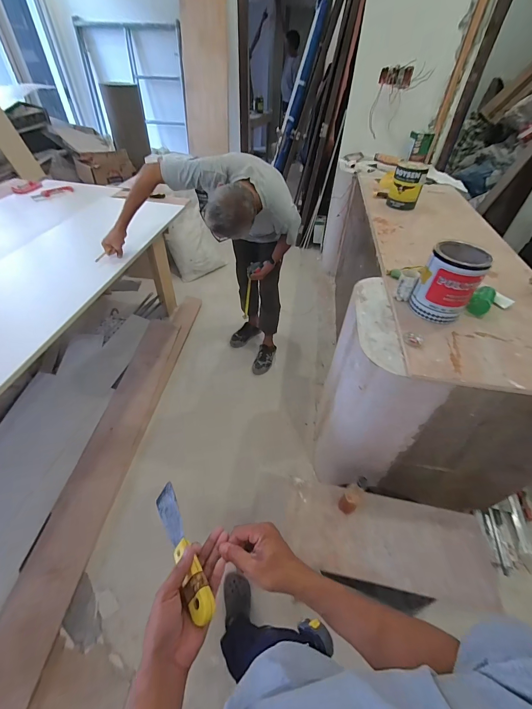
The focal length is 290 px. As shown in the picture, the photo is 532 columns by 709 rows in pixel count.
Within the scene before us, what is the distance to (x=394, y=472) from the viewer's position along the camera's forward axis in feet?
3.877

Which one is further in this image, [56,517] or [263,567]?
[56,517]

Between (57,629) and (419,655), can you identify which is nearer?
(419,655)

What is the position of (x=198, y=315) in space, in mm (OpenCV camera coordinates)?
(-560, -321, 2444)

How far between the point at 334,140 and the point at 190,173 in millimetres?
1776

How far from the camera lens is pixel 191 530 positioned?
3.800 feet

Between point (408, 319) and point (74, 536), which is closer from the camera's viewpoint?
point (408, 319)

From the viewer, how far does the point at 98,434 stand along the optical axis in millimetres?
1485

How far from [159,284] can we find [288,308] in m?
1.032

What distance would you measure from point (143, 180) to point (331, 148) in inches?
74.85

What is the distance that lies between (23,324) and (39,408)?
0.451 meters

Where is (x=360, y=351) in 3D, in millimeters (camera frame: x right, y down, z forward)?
(290, -10, 899)

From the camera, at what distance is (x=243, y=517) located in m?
1.241

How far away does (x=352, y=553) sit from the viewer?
917 mm

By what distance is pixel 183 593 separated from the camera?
38.8 cm

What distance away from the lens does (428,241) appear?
1.330 metres

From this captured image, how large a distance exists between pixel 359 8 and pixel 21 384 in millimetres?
2986

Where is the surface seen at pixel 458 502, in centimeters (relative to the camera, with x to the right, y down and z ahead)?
(80.7, 62.0, 123.0)

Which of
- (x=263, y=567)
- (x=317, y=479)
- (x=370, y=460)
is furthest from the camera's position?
(x=317, y=479)

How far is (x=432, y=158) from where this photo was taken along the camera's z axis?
2.221 metres

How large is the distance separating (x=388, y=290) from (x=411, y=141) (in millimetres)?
1676

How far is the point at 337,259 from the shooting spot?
2568mm

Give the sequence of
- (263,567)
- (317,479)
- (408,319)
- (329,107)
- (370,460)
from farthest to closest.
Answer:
(329,107)
(317,479)
(370,460)
(408,319)
(263,567)
